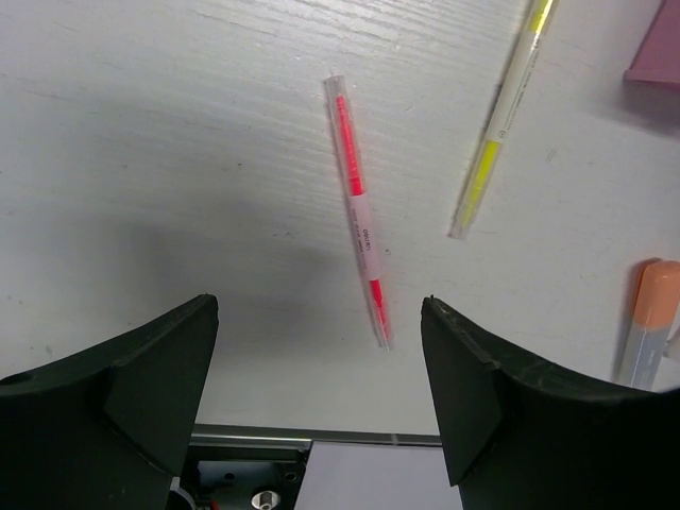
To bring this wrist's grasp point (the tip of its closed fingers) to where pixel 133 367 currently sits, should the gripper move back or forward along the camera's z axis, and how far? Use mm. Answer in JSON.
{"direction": "back", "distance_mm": 61}

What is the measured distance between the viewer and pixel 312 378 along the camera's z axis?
256 mm

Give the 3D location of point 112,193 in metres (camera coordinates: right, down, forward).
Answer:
(-0.100, -0.030, 0.189)

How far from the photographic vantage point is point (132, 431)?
88 millimetres

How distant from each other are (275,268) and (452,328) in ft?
0.411

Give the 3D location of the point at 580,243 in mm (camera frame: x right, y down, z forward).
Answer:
(147, -9, 245)

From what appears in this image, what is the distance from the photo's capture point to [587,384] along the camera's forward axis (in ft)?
0.240

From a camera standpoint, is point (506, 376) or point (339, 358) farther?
point (339, 358)

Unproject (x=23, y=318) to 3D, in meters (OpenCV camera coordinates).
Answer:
(-0.156, 0.030, 0.209)

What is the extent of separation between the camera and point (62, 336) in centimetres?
21.7

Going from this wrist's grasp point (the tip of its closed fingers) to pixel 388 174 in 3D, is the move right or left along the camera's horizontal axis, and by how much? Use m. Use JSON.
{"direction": "right", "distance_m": 0.033}

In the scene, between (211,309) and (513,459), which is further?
(211,309)

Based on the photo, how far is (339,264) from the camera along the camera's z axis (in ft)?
0.734

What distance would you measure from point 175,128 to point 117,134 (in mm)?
25

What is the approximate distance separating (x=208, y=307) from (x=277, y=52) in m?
0.111

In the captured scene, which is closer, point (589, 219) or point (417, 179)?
point (417, 179)

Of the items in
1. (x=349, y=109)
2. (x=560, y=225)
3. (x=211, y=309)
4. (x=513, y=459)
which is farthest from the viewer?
(x=560, y=225)

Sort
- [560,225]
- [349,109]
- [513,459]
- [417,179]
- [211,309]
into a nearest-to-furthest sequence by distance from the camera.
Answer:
[513,459], [211,309], [349,109], [417,179], [560,225]

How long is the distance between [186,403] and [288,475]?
19.3 centimetres

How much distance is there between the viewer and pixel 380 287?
231 millimetres

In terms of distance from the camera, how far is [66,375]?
77 mm

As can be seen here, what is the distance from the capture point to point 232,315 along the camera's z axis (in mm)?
227

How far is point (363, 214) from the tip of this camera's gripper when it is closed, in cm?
7.3

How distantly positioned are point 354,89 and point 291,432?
0.699ft

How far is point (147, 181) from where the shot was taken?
18.9 cm

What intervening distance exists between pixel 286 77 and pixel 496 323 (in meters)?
0.189

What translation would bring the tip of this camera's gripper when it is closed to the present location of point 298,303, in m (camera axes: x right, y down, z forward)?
(-0.013, 0.008, 0.081)
